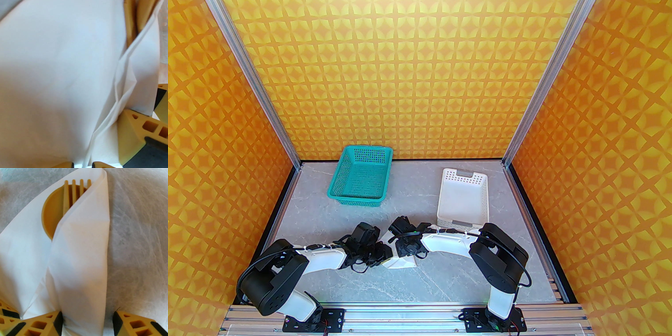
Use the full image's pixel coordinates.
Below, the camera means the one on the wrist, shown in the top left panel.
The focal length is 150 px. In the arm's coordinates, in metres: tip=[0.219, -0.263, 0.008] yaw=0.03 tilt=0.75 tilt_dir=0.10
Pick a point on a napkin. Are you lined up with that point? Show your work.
Napkin: pixel (35, 72)
Going straight down, the gripper lands at: (70, 159)
Gap right in the picture ≈ -0.017 m
Gap up in the picture ≈ 0.064 m
Picture right, in the arm's axes = (cos(yaw), sin(yaw)) = (cos(0.03), sin(0.03)) = (1.000, 0.030)
Picture up, in the arm's axes = (-sin(yaw), cos(yaw)) = (-0.030, 1.000)
Move = gap right × picture right + gap up × picture up = -0.017 × (1.000, 0.030) + 0.064 × (-0.030, 1.000) = (-0.019, 0.063) m
Goal = tip + move = (0.219, -0.263) + (-0.019, 0.063) = (0.200, -0.200) m
Distance to move = √((-0.019)² + 0.063²) = 0.066 m
Lined up (within 0.02 m)? 0.066 ≥ 0.02, so no
